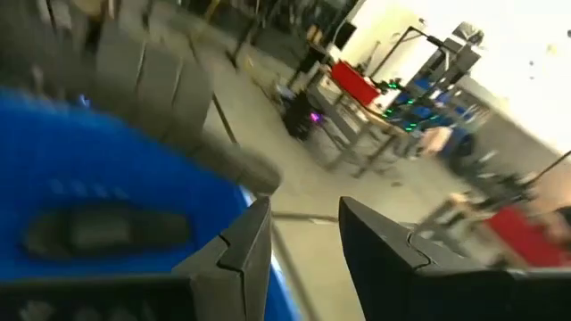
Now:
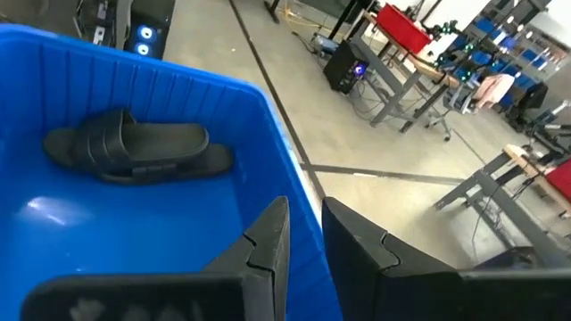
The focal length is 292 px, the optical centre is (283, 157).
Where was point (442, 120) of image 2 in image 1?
[392, 167]
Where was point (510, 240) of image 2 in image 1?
hidden
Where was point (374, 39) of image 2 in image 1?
[328, 89]
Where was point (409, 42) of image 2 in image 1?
[360, 95]
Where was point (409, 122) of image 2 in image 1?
[362, 168]
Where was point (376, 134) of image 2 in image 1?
[332, 180]
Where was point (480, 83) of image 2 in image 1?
[423, 133]
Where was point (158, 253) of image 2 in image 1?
out of view
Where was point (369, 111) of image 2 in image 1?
[325, 157]
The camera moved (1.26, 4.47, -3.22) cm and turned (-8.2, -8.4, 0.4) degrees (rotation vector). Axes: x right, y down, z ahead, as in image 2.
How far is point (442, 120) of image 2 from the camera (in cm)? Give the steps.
In image 1: (392, 167)
Lens distortion: small
With the camera's turn undone = (392, 167) rotated by (8.2, 8.4, -0.4) degrees = (445, 123)
Disparity in x = 445 - 442 = 3 px, too small to triangulate
Depth by eye ≈ 440.7 cm
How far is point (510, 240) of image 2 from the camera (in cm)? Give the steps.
In image 1: hidden, so can't triangulate
Depth by eye ≈ 240.8 cm
